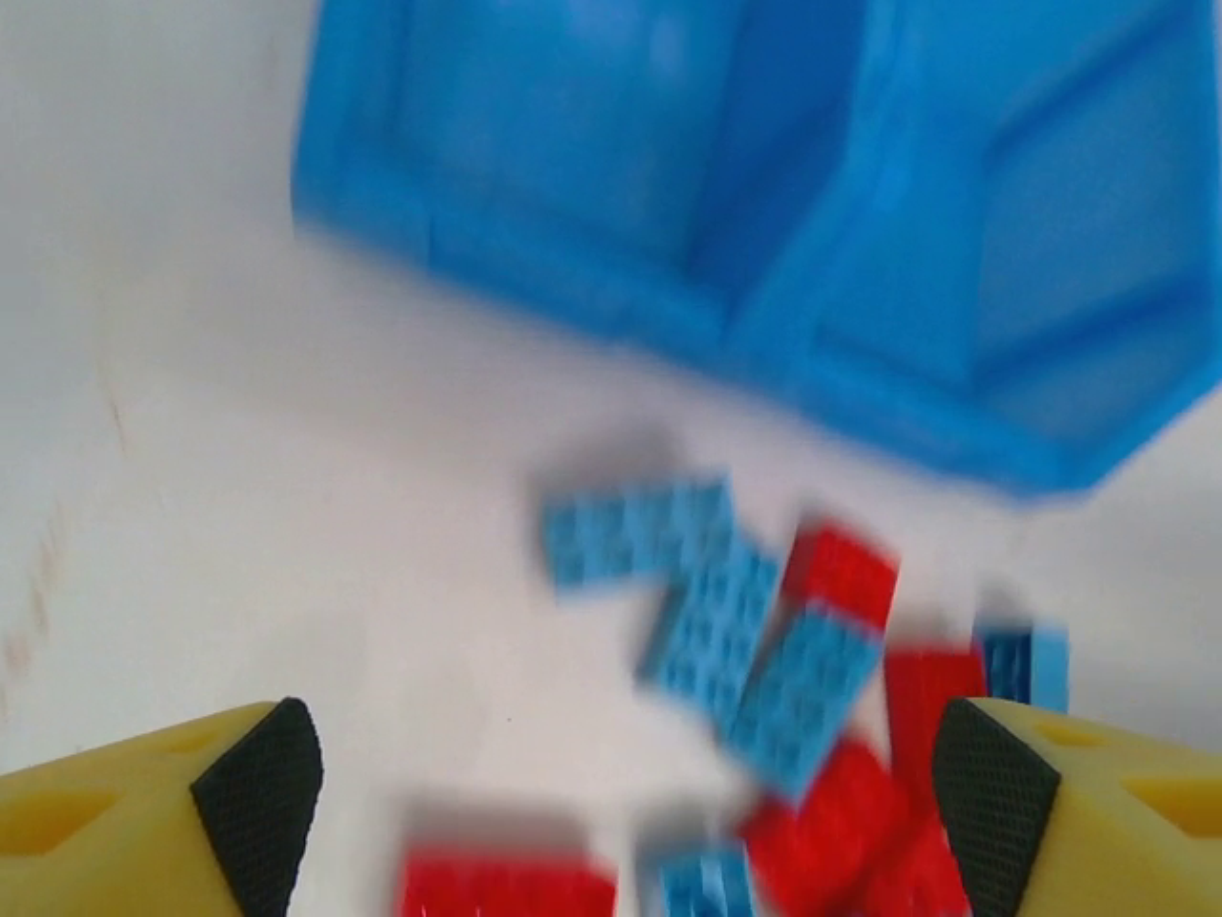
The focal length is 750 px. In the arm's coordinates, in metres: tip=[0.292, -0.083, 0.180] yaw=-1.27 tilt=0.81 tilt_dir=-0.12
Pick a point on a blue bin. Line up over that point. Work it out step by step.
Blue bin: at (923, 220)
Where the gripper would land: (425, 699)
Offset right in the image ~ 0.226 m
Offset up in the image ~ 0.220 m
Image right, in the arm's axes = (cos(yaw), sin(yaw)) = (cos(-1.27), sin(-1.27)) = (0.296, -0.955)
Image up, in the arm's axes = (-sin(yaw), cos(yaw)) = (0.955, 0.296)
Move = offset right * image right + offset up * image up = 0.226 * (0.296, -0.955) + 0.220 * (0.955, 0.296) = (0.277, -0.151) m
Goal = tip + move = (0.292, -0.083) + (0.277, -0.151) = (0.569, -0.234) m
Length of the move = sqrt(0.277**2 + (-0.151)**2) = 0.315 m
Already lined up (within 0.02 m)? 0.315 >= 0.02, so no
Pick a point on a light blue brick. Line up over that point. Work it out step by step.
Light blue brick: at (795, 707)
Where the gripper would land: (425, 699)
Offset right in the image ~ 0.122 m
Offset up in the image ~ -0.004 m
Image right, in the arm's axes = (cos(yaw), sin(yaw)) = (cos(-1.27), sin(-1.27)) = (0.296, -0.955)
Image up, in the arm's axes = (-sin(yaw), cos(yaw)) = (0.955, 0.296)
Move = offset right * image right + offset up * image up = 0.122 * (0.296, -0.955) + (-0.004) * (0.955, 0.296) = (0.032, -0.118) m
Goal = tip + move = (0.292, -0.083) + (0.032, -0.118) = (0.324, -0.201) m
Length of the move = sqrt(0.032**2 + (-0.118)**2) = 0.122 m
Already lined up (within 0.02 m)? 0.122 >= 0.02, so no
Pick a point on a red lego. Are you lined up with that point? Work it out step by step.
Red lego: at (833, 568)
Where the gripper would land: (425, 699)
Offset right in the image ~ 0.147 m
Offset up in the image ~ 0.045 m
Image right, in the arm's axes = (cos(yaw), sin(yaw)) = (cos(-1.27), sin(-1.27)) = (0.296, -0.955)
Image up, in the arm's axes = (-sin(yaw), cos(yaw)) = (0.955, 0.296)
Move = offset right * image right + offset up * image up = 0.147 * (0.296, -0.955) + 0.045 * (0.955, 0.296) = (0.086, -0.127) m
Goal = tip + move = (0.292, -0.083) + (0.086, -0.127) = (0.378, -0.210) m
Length of the move = sqrt(0.086**2 + (-0.127)**2) = 0.153 m
Lined up (within 0.02 m)? 0.153 >= 0.02, so no
